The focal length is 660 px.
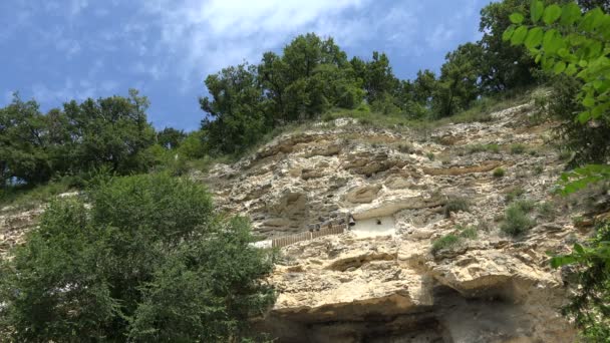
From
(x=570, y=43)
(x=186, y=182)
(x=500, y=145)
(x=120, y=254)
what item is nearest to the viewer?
(x=570, y=43)

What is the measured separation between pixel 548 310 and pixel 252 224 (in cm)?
879

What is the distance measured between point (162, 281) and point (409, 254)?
17.0ft

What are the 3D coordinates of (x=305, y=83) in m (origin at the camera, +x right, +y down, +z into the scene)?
(0.02, -3.65, 27.45)

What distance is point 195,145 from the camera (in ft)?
98.9

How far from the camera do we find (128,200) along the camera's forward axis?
49.8 ft

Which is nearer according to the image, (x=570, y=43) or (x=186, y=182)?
(x=570, y=43)

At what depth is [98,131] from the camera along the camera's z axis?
2809cm

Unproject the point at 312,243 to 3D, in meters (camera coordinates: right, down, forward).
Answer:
(0.18, 1.71, 15.76)

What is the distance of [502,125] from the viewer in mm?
21578

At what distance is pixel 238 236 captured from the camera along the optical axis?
15.1 metres

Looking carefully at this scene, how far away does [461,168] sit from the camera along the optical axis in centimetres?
1836

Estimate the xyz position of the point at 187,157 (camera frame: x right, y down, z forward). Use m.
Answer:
(-4.98, -0.57, 27.91)

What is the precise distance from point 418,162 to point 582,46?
49.8ft

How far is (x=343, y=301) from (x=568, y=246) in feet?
14.5

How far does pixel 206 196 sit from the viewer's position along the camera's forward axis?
1622 cm

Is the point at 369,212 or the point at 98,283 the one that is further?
the point at 369,212

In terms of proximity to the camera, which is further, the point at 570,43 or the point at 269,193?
the point at 269,193

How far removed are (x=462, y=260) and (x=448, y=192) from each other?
4344 millimetres

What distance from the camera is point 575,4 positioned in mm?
3574

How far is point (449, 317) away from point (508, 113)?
11233mm

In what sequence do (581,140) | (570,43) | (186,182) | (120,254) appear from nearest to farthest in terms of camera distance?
(570,43) < (581,140) < (120,254) < (186,182)

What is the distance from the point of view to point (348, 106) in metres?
28.1
